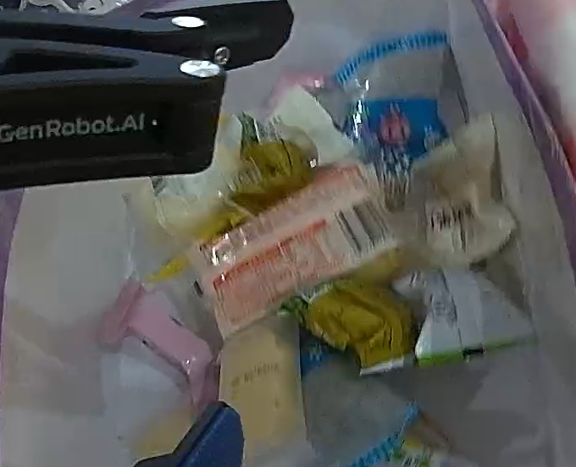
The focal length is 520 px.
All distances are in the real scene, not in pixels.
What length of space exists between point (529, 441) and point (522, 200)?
115mm

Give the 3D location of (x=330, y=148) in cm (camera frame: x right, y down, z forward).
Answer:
(2.5, -5.1, 30.9)

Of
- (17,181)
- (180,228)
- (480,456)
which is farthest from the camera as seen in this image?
(180,228)

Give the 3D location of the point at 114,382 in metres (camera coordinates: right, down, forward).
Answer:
(-0.112, 0.088, 0.305)

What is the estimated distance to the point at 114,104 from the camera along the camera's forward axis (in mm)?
89

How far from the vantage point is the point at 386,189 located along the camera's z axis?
0.29 m

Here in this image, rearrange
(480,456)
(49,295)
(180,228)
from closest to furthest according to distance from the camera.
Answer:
(480,456)
(49,295)
(180,228)

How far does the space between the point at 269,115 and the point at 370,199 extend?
10.7 cm

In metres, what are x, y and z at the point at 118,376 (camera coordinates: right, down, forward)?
(-0.111, 0.086, 0.309)

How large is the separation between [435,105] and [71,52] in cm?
25.6

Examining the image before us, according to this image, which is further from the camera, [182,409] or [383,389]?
[182,409]

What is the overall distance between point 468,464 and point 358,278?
0.344 feet

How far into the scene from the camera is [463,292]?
9.15 inches

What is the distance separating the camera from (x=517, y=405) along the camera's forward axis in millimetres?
218

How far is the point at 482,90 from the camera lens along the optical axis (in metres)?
0.26

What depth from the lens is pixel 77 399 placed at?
26.6 cm

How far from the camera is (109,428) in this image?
11.17 inches

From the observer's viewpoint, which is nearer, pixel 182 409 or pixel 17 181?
pixel 17 181

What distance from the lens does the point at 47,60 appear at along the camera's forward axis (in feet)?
0.29

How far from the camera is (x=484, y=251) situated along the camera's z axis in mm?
248

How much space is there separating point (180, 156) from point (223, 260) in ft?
0.55

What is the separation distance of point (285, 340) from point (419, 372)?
6.6cm
